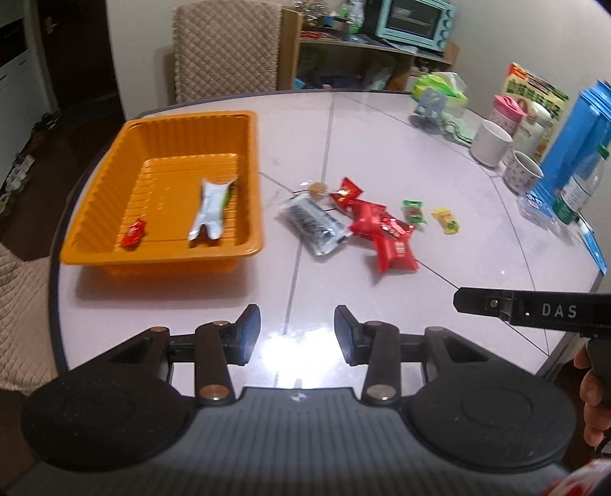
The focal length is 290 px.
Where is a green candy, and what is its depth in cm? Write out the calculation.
Pixel: (413, 211)
Endpoints: (411, 200), (417, 228)
Size in the image = √((417 - 411)² + (228 - 200)²) = 29 px
Physical size ≈ 4.1 cm
Distance from the camera = focal length · physical size / size in the image = 290 · 4.1 / 29 = 41.0 cm
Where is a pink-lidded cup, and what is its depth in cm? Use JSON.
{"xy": [506, 112], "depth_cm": 50.1}
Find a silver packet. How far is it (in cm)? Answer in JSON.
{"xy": [211, 209], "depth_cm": 32.9}
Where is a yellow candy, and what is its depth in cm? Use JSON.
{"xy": [445, 221], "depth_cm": 38.7}
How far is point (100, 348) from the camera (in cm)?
23.3
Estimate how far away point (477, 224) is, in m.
0.410
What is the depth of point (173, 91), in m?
1.207
